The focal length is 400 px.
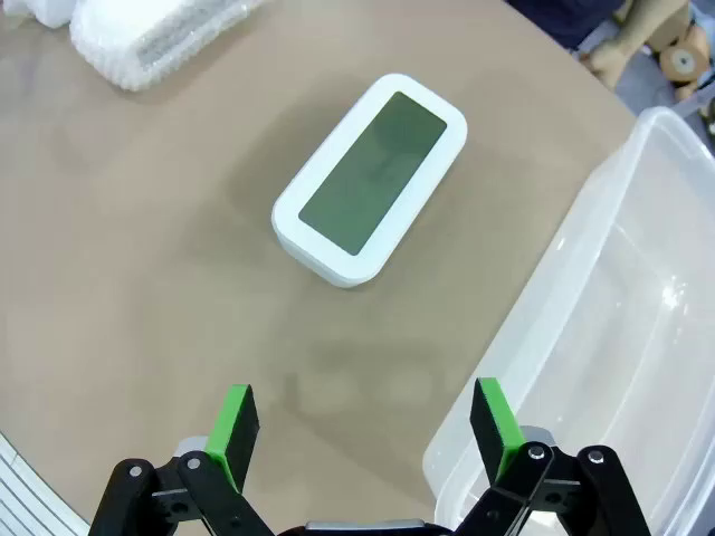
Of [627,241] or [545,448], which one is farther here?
[627,241]

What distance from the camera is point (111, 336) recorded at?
0.784 feet

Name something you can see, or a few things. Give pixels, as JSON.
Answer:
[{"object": "clear plastic tub", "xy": [626, 336]}]

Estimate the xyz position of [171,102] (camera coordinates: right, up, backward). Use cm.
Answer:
(-14.2, 13.2, -26.8)

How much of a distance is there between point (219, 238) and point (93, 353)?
12.2 cm

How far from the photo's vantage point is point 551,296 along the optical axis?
21.3 centimetres

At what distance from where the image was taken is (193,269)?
0.254 m

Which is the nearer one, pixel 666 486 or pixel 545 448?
pixel 545 448

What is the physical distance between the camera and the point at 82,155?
251 millimetres

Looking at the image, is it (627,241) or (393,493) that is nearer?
(393,493)

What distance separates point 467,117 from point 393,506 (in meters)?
0.299

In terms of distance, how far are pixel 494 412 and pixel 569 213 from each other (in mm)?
241

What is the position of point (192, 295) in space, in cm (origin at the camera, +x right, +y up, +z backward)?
(-10.9, -1.3, -25.2)

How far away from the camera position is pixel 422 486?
0.256 metres

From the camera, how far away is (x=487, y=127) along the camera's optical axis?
30.5 centimetres

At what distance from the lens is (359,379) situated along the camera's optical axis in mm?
261

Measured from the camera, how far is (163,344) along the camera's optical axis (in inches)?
9.62
